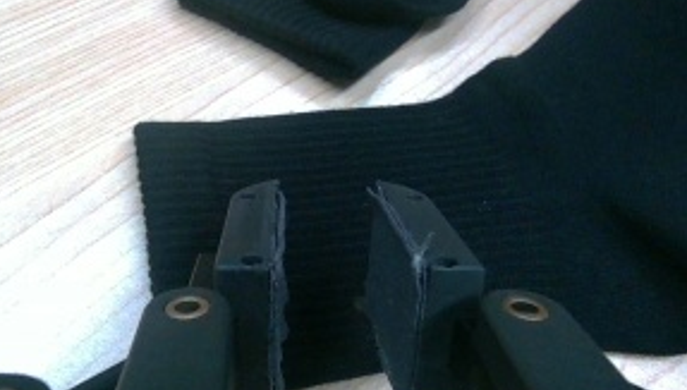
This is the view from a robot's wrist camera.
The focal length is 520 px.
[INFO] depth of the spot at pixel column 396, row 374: 8.3cm.
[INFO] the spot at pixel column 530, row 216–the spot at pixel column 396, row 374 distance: 7.9cm.
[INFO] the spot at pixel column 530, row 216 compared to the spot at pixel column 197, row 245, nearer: The spot at pixel column 197, row 245.
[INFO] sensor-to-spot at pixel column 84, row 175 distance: 13.5cm.
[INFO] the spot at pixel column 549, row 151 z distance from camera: 16.0cm.
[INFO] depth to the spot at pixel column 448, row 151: 15.4cm.
